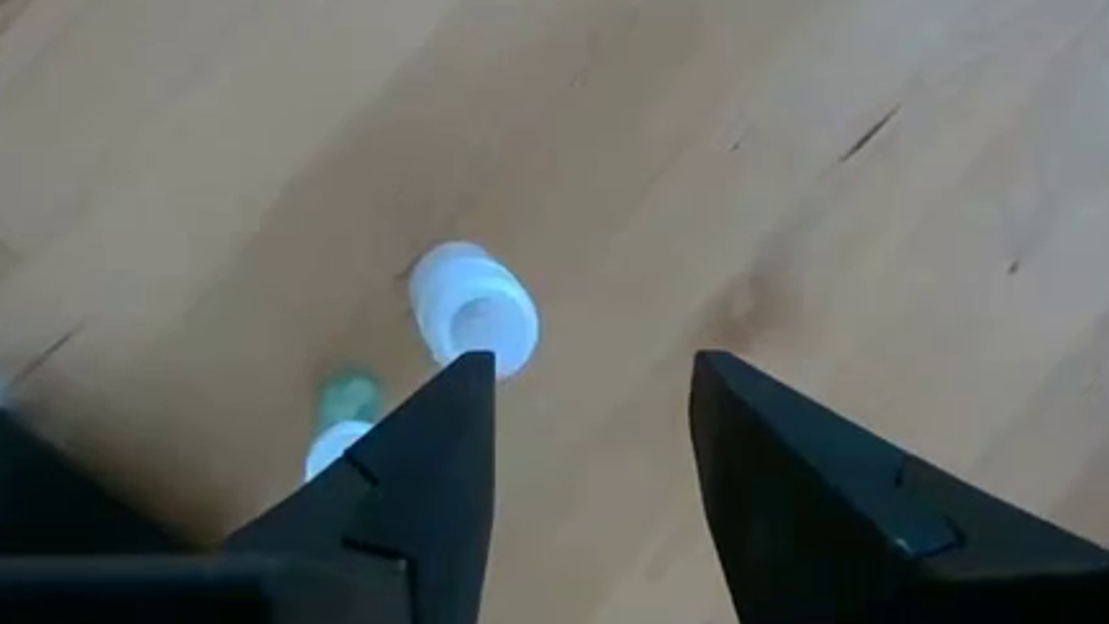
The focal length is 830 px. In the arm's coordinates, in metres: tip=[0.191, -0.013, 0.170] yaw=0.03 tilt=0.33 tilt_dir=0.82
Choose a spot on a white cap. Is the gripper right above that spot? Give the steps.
White cap: pixel (473, 306)
Where the gripper would land: (419, 245)
Error right in the image ≈ 0.009 m
Error up in the image ≈ -0.011 m
Image right, in the arm's axes = (cos(yaw), sin(yaw)) = (cos(0.03), sin(0.03)) = (1.000, 0.030)
Image up, in the arm's axes = (-sin(yaw), cos(yaw)) = (-0.030, 1.000)
Move = error right × image right + error up × image up = 0.009 × (1.000, 0.030) + (-0.011) × (-0.030, 1.000) = (0.009, -0.011) m
Target = tip + move = (0.191, -0.013) + (0.009, -0.011) = (0.200, -0.024) m
Length of the move = √(0.009² + (-0.011)²) = 0.014 m
Lined up (within 0.02 m)? 0.014 < 0.02, so yes
